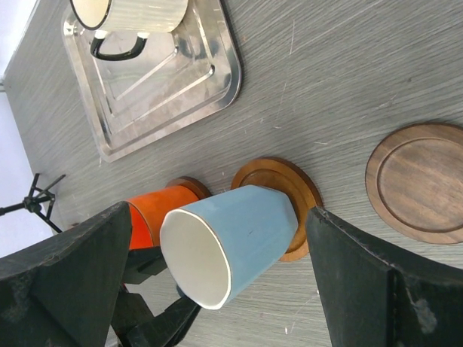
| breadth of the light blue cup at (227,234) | 0.074 meters |
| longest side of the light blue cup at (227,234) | 0.123 meters |
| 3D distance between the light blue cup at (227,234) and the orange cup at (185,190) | 0.179 meters |
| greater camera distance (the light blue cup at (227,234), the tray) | the tray |
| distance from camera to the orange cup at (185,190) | 0.407 meters |
